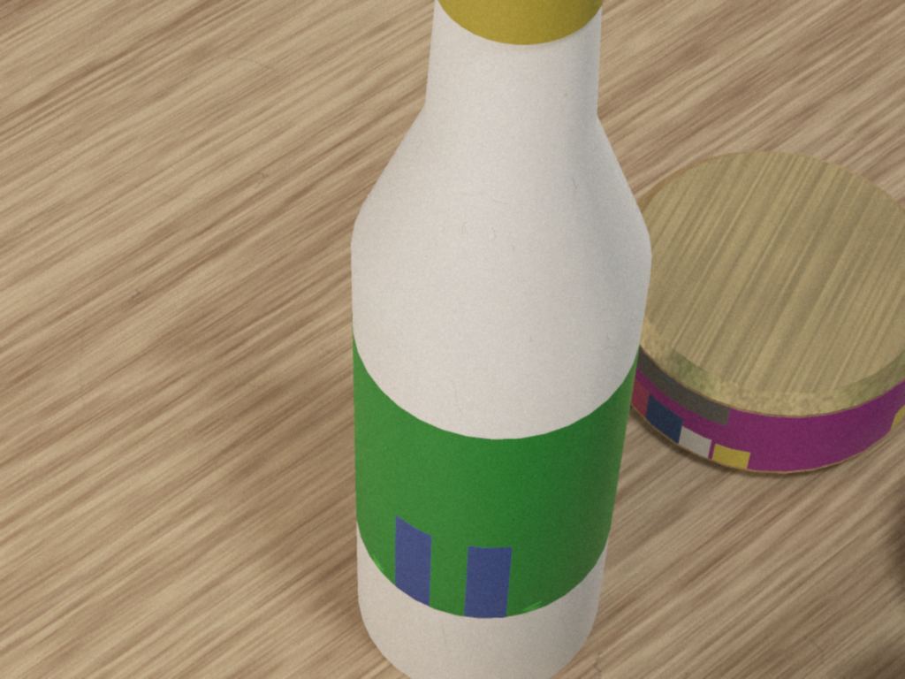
depth of the can at (x=772, y=312) (m): 0.574
pixel (x=361, y=314) camera range (m): 0.452
estimated depth of pixel (x=299, y=393) (m): 0.598
